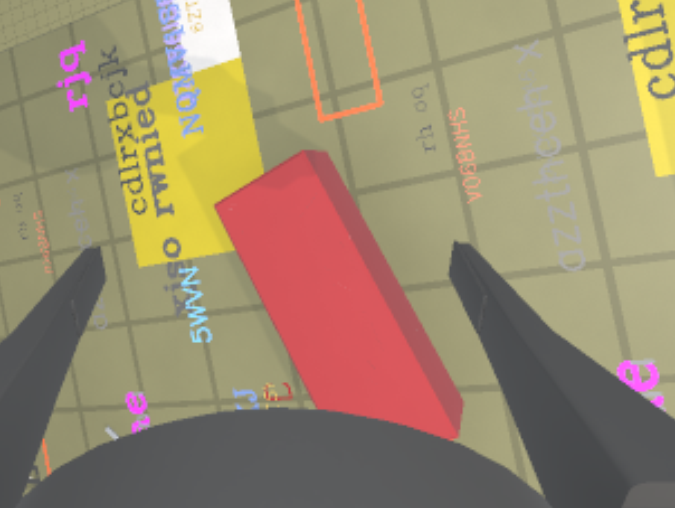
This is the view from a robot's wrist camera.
**Question:** Depth reading at pixel <117, 428>?
a: 16.4 cm
b: 32.0 cm
c: 8.4 cm
**Answer:** b

**Question:** From this vantage point, how far off is the block @ <338, 298>?
a: 23.4 cm
b: 11.0 cm
c: 49.8 cm
**Answer:** a

**Question:** Which one is more in the foreground, pixel <673, 68> or pixel <130, 220>?
a: pixel <673, 68>
b: pixel <130, 220>
**Answer:** a

**Question:** Give me the depth of pixel <436, 428>.
a: 12.1 cm
b: 23.2 cm
**Answer:** b

**Question:** Checking: how far is pixel <358, 101> from my camera right now?
a: 25.7 cm
b: 13.7 cm
**Answer:** a

**Question:** Let me know the depth of pixel <269, 21>.
a: 50.9 cm
b: 26.1 cm
c: 13.4 cm
**Answer:** b

**Question:** Determine the distance from pixel <358, 101> to the block @ <338, 298>.
a: 5.8 cm
b: 14.3 cm
c: 9.2 cm
**Answer:** c

